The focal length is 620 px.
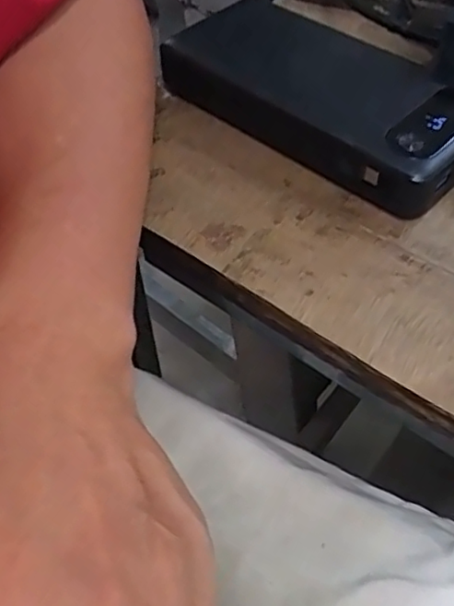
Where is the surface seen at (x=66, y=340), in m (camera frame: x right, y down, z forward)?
(-0.047, 0.011, 0.185)

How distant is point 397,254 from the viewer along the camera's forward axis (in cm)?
24.1

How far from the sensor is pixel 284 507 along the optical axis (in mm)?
216

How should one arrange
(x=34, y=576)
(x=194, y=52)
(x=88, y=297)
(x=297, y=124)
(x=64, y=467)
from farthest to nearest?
(x=194, y=52)
(x=297, y=124)
(x=88, y=297)
(x=64, y=467)
(x=34, y=576)

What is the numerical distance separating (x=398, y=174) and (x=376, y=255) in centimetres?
3.2

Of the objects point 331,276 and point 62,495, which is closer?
point 62,495

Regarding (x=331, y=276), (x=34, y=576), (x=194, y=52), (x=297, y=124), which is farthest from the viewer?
(x=194, y=52)

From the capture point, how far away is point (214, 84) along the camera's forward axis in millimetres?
288

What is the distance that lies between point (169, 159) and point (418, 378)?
14.7cm

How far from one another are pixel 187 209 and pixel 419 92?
0.367 feet

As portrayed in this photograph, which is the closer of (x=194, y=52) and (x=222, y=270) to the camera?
(x=222, y=270)

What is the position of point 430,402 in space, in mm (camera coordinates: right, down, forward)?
(66, 32, 202)

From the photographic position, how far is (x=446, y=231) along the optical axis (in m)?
0.244

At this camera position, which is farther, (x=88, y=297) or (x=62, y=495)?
(x=88, y=297)

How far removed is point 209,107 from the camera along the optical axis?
0.300 m

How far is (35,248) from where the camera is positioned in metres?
0.195

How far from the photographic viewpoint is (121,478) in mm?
165

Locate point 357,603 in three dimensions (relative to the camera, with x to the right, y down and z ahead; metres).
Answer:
(0.039, 0.090, 0.190)

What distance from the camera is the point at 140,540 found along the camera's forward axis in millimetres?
153

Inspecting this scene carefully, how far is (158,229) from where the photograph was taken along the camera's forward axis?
0.253 m

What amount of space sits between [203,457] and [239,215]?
0.323 feet

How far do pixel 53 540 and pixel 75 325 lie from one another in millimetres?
66

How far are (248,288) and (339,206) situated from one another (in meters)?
0.058
